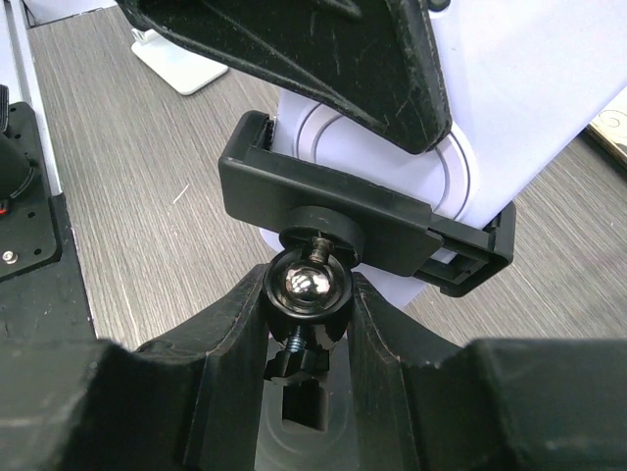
**Is the shiny ball joint near (312, 281) more in the foreground than the spot at (60, 308)? (Y/N)**
Y

**which is nearer, the spot at (104, 193) or the spot at (386, 197)**
The spot at (386, 197)

**How far back from the lens is the spot at (345, 115) (inches)?**
Approx. 3.9 inches

**Give me the range from the camera to the spot at (8, 312). Measure in inches.**
Approx. 12.0 inches

**How far off is the spot at (136, 201) from whoever took this picture (inches)?**
Approx. 13.9 inches

**dist the spot at (8, 312) to the spot at (104, 193) (inches)?**
Approx. 4.9 inches

